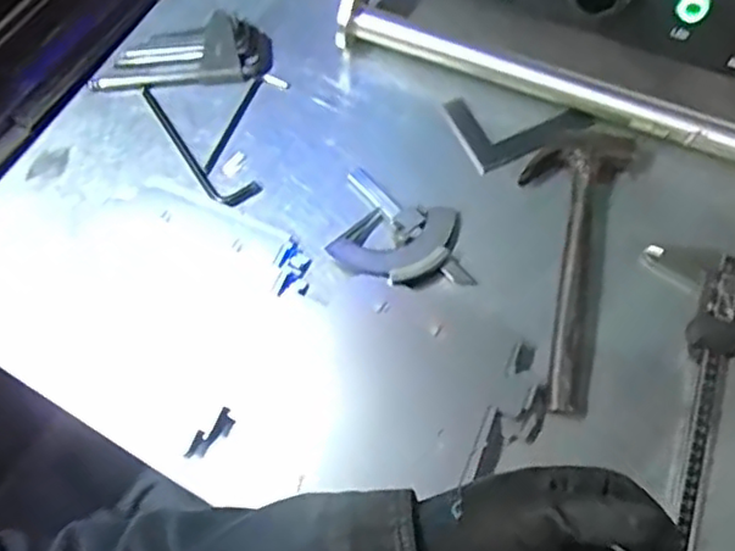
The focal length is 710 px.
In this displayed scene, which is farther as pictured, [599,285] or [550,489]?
[599,285]

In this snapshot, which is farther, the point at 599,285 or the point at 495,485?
the point at 599,285

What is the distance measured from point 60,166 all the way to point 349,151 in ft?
0.911

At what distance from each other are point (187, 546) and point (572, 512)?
0.212 metres

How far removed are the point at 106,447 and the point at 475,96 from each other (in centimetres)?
46.6

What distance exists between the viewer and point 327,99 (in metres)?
0.708

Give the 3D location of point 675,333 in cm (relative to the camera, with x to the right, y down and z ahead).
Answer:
(26.2, 4.9, 60.5)

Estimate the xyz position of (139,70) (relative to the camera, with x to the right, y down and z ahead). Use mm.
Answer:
(-230, -208, 719)

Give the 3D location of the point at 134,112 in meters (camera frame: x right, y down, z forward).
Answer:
(-0.229, -0.160, 0.701)

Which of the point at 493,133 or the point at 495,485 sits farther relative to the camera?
the point at 493,133

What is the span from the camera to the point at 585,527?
364 millimetres

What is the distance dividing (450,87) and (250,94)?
0.649ft

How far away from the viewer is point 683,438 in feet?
1.888

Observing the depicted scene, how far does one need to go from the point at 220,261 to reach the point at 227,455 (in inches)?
6.43

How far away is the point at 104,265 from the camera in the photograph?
2.213 feet

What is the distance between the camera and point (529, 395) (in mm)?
577

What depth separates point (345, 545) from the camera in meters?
0.377

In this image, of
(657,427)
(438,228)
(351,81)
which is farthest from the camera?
(351,81)

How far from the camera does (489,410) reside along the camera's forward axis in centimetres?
57.1

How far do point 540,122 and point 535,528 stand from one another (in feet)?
1.413

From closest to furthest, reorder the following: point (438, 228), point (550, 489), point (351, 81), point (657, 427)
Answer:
point (550, 489), point (657, 427), point (438, 228), point (351, 81)

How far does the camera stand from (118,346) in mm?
687

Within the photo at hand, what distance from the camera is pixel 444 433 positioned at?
1.849 feet
